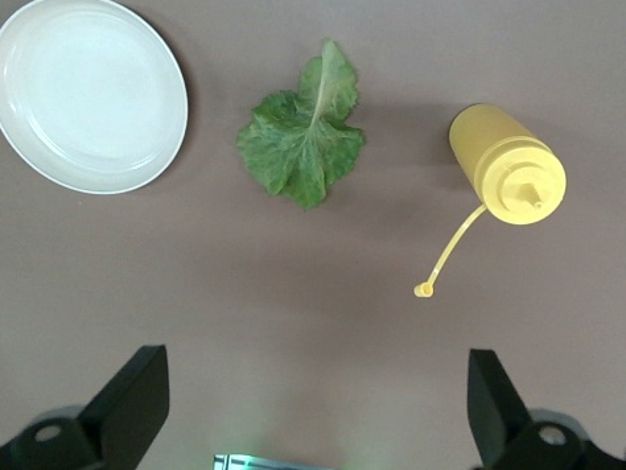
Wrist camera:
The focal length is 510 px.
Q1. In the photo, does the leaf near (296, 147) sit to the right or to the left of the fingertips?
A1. Left.

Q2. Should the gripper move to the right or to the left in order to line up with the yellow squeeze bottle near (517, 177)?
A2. Right.

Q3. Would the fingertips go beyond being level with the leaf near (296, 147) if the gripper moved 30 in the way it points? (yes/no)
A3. Yes.

